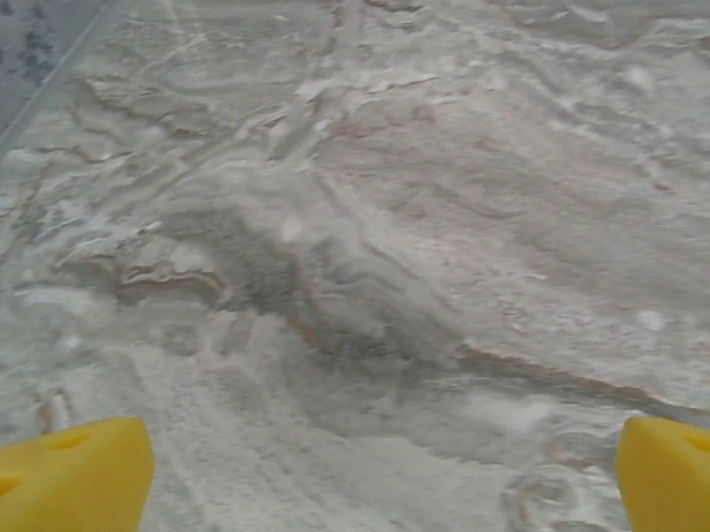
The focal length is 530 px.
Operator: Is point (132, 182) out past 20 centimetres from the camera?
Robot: yes
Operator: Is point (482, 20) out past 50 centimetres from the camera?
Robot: no
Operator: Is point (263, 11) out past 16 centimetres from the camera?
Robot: yes
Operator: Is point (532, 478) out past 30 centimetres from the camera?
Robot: no
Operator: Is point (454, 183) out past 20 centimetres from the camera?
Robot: yes
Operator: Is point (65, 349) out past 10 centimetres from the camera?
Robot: yes
